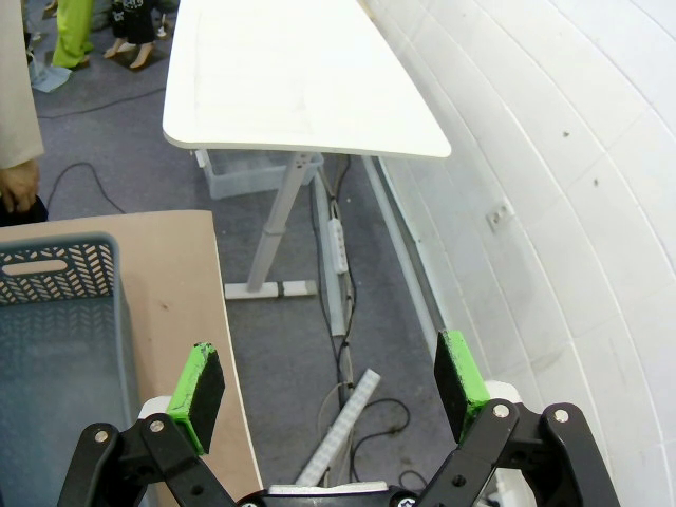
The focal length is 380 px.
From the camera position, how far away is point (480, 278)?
140.1 centimetres

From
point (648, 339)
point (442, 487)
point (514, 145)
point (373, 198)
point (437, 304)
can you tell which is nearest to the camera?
point (442, 487)

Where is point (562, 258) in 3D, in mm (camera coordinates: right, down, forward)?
(698, -12, 1053)

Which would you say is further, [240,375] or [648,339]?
[240,375]

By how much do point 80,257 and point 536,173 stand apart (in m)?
1.226

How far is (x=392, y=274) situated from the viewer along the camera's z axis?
1718 mm

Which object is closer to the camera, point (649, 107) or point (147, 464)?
point (147, 464)

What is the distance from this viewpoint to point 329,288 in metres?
1.567

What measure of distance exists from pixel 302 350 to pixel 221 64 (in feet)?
3.404

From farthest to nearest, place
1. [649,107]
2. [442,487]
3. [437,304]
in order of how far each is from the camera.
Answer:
[437,304] → [649,107] → [442,487]

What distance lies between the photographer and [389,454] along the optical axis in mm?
1301

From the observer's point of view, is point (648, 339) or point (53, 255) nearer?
point (53, 255)

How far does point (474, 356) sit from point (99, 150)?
1.917 metres

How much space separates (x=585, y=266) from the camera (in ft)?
3.195

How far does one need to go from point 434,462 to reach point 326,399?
1.647ft

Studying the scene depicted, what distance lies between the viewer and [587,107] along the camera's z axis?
0.886 meters

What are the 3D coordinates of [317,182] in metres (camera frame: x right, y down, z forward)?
(-0.097, -0.384, 1.817)

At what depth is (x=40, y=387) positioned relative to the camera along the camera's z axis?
32.6 cm

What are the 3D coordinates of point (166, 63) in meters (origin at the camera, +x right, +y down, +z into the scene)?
(-1.048, -1.212, 1.969)

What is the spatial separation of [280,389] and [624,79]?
4.900 feet

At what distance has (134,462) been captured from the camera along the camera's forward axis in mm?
86

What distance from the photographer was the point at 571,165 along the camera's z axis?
38.57 inches

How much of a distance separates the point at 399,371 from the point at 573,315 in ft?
2.360
